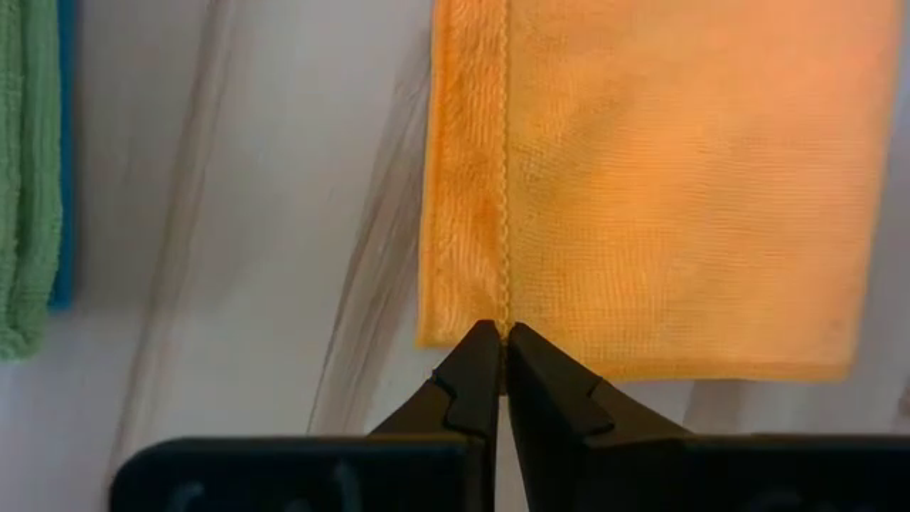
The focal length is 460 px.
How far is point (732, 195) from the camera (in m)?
0.145
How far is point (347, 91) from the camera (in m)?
0.139
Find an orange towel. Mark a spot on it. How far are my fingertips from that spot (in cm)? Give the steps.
Where the fingertips would meet: pixel (501, 340), depth ≈ 11.0 cm
Orange towel: pixel (654, 169), depth ≈ 14.4 cm
Forward = object depth - fingertip depth = 14.4 - 11.0 = 3.4 cm
Right of the fingertips ≈ 5.1 cm
Down from the fingertips ≈ -4.7 cm
Distance = √(forward² + right² + down²) = √(3.4² + 5.1² + (-4.7)²) = 7.7 cm
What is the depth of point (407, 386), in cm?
15.4
